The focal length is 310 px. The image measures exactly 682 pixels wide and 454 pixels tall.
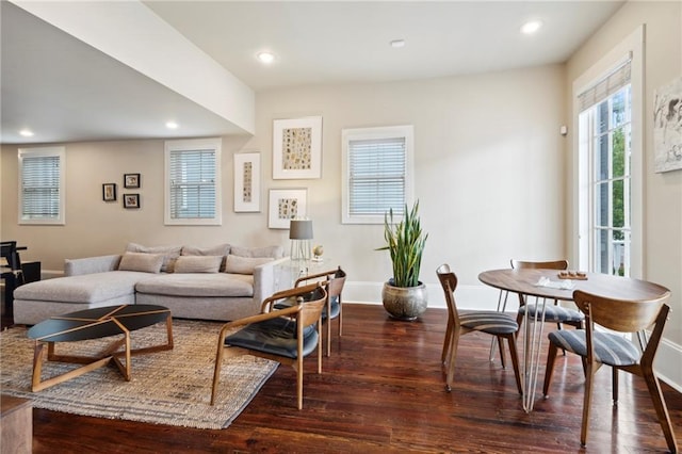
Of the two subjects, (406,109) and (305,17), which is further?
(406,109)

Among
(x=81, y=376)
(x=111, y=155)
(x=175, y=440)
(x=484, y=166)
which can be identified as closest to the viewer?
(x=175, y=440)

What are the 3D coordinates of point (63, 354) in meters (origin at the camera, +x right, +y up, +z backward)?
(-2.37, -1.09, -2.63)

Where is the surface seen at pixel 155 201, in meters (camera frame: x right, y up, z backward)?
(-3.05, 0.41, -5.04)

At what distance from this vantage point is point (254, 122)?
15.4 feet

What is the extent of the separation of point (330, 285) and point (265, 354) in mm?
768

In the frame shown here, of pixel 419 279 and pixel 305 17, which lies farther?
pixel 419 279

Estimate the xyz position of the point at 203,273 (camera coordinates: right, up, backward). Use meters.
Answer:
(-1.80, -0.61, -4.02)

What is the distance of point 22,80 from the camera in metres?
2.97

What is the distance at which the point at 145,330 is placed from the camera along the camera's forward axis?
325 cm

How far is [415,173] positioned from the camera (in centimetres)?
430

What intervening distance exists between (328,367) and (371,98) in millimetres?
3564

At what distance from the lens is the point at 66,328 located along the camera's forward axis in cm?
222

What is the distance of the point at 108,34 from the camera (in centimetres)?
244

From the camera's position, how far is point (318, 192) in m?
4.56

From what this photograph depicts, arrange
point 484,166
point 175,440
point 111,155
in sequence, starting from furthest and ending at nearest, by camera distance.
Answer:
1. point 111,155
2. point 484,166
3. point 175,440

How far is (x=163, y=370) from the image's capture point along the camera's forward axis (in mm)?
2402

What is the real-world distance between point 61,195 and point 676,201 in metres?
7.88

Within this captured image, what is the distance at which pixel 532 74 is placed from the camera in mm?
3967

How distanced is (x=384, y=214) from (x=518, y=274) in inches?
86.5

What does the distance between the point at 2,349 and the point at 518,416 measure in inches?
166

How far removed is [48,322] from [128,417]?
116cm

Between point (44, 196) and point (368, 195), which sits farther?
point (44, 196)
